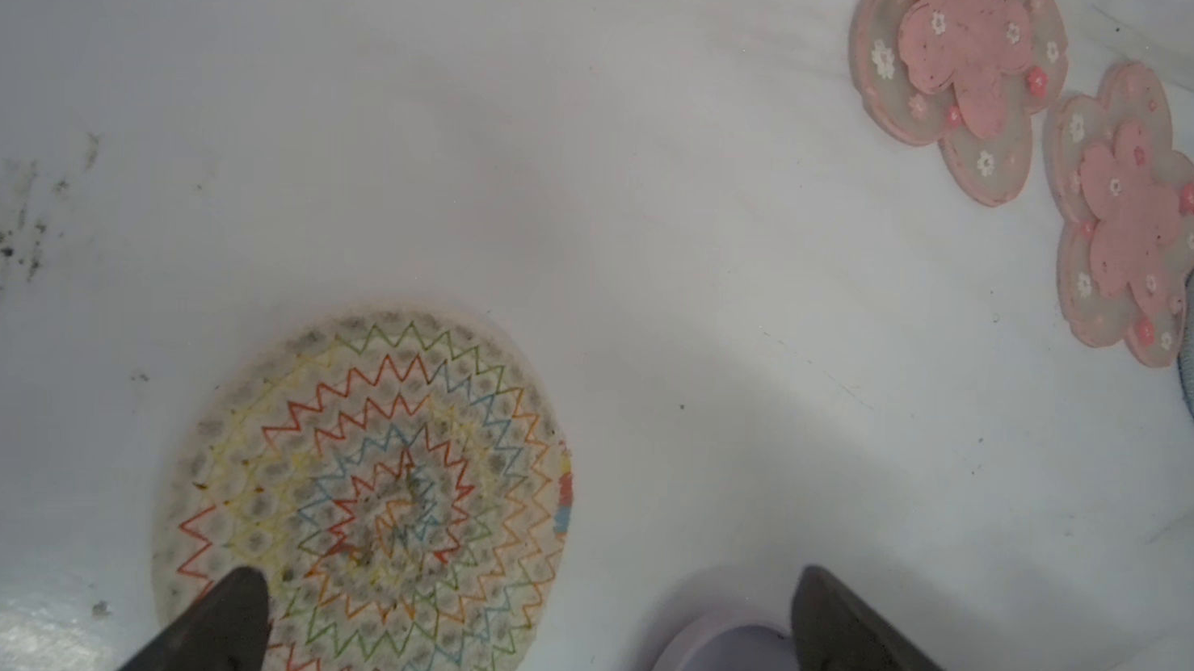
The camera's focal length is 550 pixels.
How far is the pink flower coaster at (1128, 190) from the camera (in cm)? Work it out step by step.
Physical size ≈ 14.7 cm
Edge pixels: (1115, 69), (1143, 363)
Apparent size = √((1143 - 1115)² + (363 - 69)²) = 295 px
Depth = focal length · physical size / apparent size = 550 · 14.7 / 295 = 27.4 cm
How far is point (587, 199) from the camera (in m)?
0.172
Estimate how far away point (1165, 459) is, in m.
0.296
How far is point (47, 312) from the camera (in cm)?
12.1
